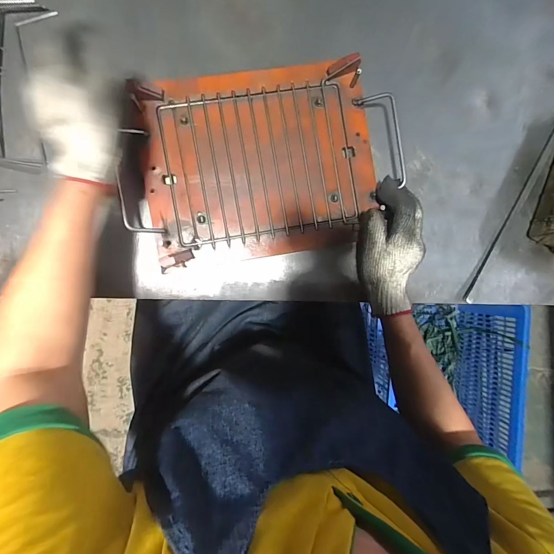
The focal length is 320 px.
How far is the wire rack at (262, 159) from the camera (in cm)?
42.6
